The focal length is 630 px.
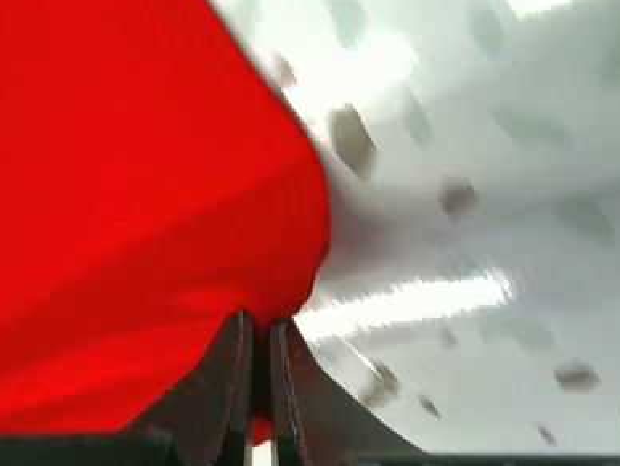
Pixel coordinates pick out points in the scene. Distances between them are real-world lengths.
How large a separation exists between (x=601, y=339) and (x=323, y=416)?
0.366ft

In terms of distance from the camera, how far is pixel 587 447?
0.034 metres

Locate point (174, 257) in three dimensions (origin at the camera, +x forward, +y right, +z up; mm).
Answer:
(209, -46, -8)

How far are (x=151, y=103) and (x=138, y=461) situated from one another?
7.07 inches

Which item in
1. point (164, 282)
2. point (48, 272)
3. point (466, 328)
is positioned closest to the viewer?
point (466, 328)

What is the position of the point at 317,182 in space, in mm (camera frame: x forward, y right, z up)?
(191, 2, 15)

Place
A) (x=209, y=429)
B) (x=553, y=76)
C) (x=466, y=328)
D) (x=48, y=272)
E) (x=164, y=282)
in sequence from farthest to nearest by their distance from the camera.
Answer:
(x=48, y=272) → (x=164, y=282) → (x=466, y=328) → (x=553, y=76) → (x=209, y=429)

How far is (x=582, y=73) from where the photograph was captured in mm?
151

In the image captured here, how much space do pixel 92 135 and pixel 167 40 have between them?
44mm

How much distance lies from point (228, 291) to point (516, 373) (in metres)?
0.089

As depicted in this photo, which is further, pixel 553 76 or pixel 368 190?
pixel 368 190

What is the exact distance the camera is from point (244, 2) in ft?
0.613

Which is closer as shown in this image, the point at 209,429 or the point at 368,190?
the point at 209,429

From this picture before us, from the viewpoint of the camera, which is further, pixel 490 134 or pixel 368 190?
pixel 368 190

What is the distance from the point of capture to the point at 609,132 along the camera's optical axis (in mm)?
152

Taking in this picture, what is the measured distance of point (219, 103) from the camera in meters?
0.192

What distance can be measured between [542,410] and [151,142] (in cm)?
14.3

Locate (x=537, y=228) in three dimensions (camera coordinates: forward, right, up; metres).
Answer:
(0.167, 0.058, 0.001)

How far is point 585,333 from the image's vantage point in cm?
16.9

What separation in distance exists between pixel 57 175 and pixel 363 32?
0.121 metres

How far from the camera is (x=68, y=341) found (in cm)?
23.9

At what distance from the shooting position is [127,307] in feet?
0.724

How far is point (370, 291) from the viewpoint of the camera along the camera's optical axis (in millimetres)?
197
